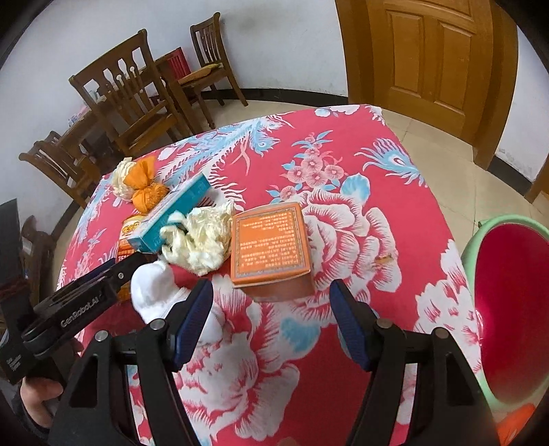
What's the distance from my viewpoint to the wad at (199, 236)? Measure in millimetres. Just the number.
149

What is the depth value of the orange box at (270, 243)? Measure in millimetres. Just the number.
119

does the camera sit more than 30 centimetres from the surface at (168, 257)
no

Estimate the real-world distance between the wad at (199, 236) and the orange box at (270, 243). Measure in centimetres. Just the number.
6.1

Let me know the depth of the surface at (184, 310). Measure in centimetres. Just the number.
8.3

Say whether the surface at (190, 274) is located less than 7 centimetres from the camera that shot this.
no

